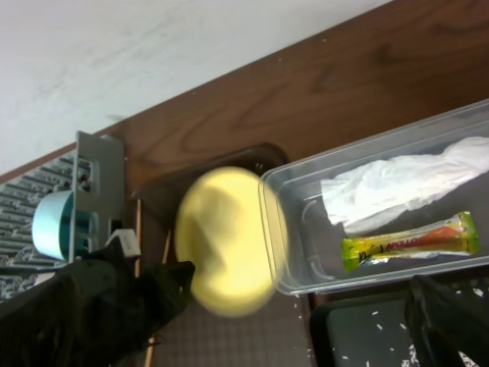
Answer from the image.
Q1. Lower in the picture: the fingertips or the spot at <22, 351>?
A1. In the picture, the spot at <22, 351> appears lower than the fingertips.

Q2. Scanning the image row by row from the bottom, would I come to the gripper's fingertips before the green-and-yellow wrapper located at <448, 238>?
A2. Yes.

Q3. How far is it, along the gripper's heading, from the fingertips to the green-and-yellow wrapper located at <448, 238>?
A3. I'd say 21.3 centimetres.

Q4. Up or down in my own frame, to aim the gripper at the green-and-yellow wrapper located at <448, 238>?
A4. It's down in the gripper's frame.

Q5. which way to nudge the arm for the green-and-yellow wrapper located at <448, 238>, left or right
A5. I'm going with right.

